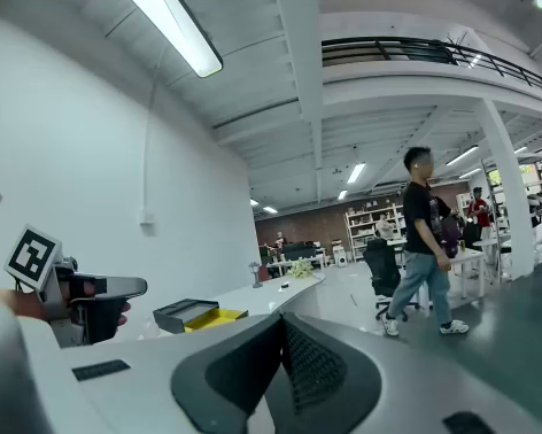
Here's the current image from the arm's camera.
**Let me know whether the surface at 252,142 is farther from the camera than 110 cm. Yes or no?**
Yes.

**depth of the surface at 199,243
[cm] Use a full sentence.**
From the viewpoint of this photo, the surface at 199,243 is 144.9 cm away.

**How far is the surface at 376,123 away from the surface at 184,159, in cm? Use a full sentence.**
The Euclidean distance from the surface at 376,123 to the surface at 184,159 measures 276.2 cm.

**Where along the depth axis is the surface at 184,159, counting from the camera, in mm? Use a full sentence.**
The estimated depth of the surface at 184,159 from the camera is 1469 mm.

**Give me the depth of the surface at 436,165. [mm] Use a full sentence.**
The surface at 436,165 has a depth from the camera of 3501 mm.

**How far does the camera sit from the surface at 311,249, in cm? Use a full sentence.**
The surface at 311,249 lies at roughly 426.9 cm from the camera.

